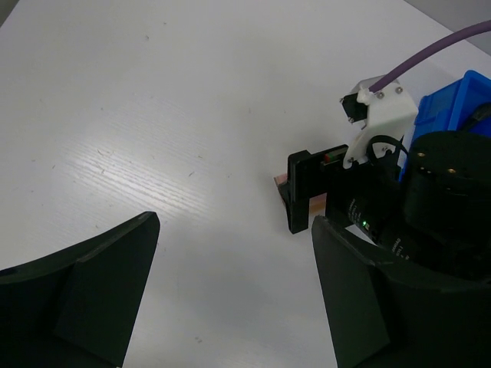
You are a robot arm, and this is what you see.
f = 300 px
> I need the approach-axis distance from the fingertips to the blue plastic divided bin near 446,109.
26.6 cm.
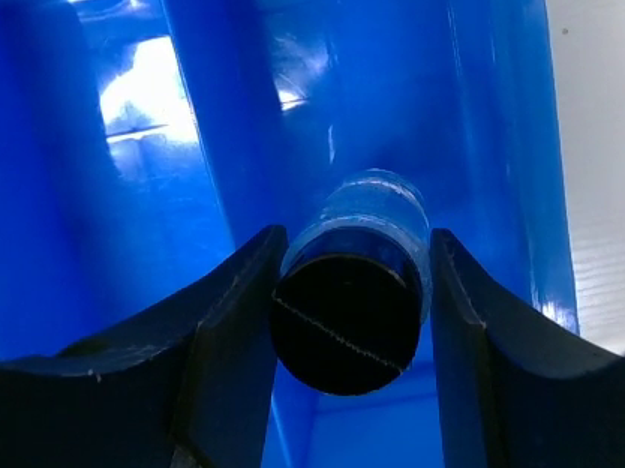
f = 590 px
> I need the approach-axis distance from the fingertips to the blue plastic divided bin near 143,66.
8.0 cm.
